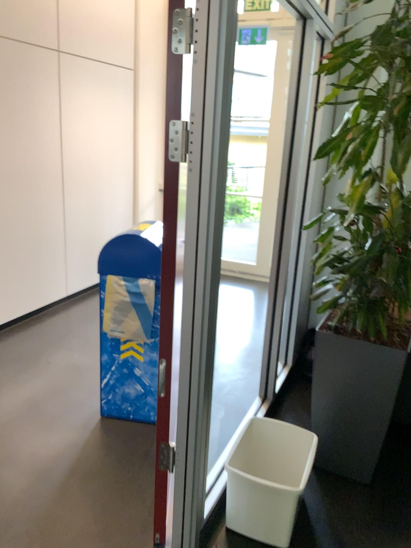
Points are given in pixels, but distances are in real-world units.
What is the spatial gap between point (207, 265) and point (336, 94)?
1129mm

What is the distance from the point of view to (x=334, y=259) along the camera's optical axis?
205cm

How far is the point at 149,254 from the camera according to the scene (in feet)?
7.64

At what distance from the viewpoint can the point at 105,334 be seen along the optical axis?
8.07ft

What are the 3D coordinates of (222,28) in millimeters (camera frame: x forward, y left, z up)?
(1251, -49, 653)

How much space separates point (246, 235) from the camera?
2559mm

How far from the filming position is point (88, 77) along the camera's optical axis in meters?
4.03

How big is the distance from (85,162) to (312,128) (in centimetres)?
225

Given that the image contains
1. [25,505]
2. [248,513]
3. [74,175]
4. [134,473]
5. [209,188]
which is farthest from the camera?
[74,175]

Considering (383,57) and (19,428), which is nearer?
(383,57)

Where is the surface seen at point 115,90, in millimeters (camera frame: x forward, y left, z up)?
(4434, 859, 1717)

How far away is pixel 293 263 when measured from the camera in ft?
8.28

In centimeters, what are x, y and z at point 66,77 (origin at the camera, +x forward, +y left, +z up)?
(379, 114, 157)

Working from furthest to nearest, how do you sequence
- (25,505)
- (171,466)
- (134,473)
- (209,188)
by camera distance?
(134,473)
(25,505)
(171,466)
(209,188)

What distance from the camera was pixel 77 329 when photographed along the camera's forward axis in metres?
3.67

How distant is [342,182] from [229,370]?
1396mm

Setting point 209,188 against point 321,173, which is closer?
point 209,188

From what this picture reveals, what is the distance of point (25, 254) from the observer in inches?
145

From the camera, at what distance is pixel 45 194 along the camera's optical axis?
377 centimetres

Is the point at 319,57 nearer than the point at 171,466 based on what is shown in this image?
No

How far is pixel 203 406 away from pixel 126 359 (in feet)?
3.03

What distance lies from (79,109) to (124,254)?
2.21 m

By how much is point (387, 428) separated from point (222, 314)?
3.84 ft
